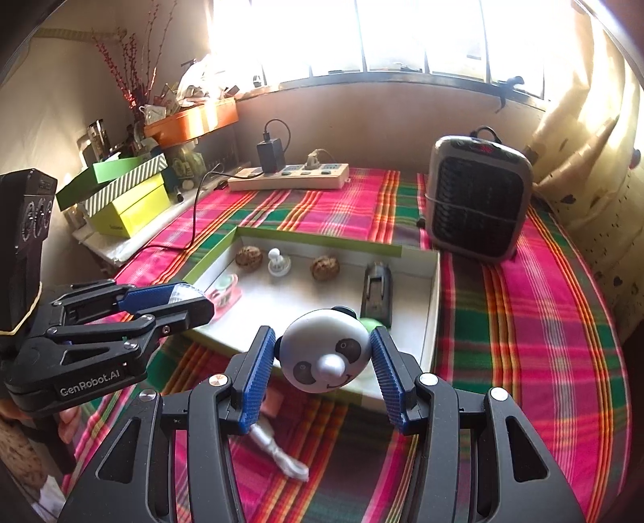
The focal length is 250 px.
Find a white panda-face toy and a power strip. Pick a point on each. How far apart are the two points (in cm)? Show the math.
White panda-face toy: at (325, 347), depth ≈ 10.7 cm
Power strip: at (329, 175), depth ≈ 41.6 cm
Gap in the image plane ≈ 20.3 cm
Depth gap = 41.6 − 10.7 = 30.9 cm
Straight-line distance = √(gap in the image plane² + depth gap²) = √(20.3² + 30.9²) = 37.0 cm
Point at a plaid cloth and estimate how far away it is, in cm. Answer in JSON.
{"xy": [526, 326], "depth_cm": 17.4}
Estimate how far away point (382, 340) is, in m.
0.104
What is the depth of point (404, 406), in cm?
6.9
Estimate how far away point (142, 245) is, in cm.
40.6
